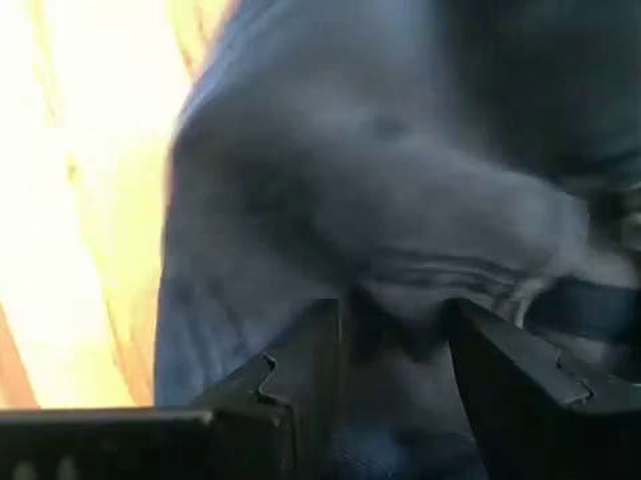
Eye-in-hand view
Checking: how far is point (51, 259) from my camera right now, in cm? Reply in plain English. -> The distance between the lens and point (51, 259) is 15.8 cm.
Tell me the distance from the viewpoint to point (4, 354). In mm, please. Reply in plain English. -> Point (4, 354) is at a depth of 169 mm.
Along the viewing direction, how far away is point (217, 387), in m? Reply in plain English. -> Seen from the camera, point (217, 387) lies at a depth of 0.065 m.
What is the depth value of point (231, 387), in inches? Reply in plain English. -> In this image, the depth of point (231, 387) is roughly 2.5 in.
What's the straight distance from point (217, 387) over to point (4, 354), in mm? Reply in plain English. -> Measured point to point, point (217, 387) and point (4, 354) are 146 mm apart.
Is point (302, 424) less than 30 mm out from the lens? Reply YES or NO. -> NO
